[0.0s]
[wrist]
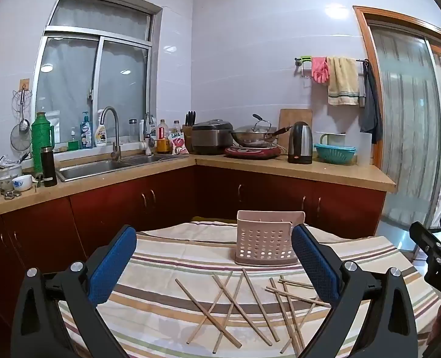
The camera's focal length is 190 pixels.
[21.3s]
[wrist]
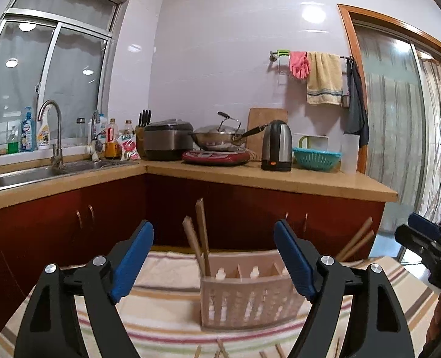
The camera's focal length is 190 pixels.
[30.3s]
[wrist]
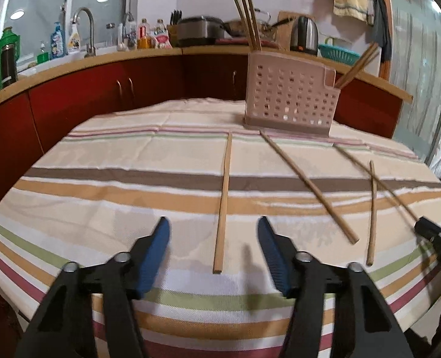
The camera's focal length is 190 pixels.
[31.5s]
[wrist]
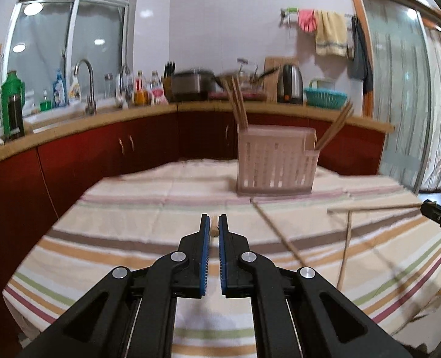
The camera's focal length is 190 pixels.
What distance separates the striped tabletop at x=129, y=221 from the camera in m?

0.325m.

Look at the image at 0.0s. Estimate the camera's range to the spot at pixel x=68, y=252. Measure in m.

0.564m or so.

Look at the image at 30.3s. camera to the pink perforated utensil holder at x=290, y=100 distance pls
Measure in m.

I'd estimate 0.298m.

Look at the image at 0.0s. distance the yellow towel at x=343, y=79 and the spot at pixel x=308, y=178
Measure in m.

Looks like 0.787m.

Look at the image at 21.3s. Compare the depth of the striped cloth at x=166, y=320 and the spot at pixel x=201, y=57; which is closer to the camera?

The striped cloth at x=166, y=320.

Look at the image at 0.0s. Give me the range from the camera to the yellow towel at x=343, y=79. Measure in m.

It's roughly 0.920m from the lens.

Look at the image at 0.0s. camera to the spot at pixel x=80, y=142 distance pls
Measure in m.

1.028m or so.

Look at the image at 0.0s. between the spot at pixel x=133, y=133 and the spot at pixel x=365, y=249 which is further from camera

The farther one is the spot at pixel x=133, y=133.

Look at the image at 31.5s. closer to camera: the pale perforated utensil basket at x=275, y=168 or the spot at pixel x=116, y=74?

The pale perforated utensil basket at x=275, y=168.

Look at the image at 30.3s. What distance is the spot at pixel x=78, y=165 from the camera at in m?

The camera is 0.225m from the spot at pixel x=78, y=165.

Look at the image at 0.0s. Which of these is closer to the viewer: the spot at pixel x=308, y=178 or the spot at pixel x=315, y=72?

I'd say the spot at pixel x=308, y=178.

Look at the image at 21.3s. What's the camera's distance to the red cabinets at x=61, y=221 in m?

The depth is 0.476m.

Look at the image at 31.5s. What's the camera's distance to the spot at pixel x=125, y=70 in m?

Around 1.048m.

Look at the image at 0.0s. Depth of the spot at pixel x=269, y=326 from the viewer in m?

I'd estimate 0.280m.

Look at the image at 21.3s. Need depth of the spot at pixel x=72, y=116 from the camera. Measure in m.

1.009m or so.

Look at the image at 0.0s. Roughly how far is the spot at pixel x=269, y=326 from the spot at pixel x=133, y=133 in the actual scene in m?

It comes to 1.573m.

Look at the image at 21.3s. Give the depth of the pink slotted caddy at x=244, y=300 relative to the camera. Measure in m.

I'd estimate 0.230m.

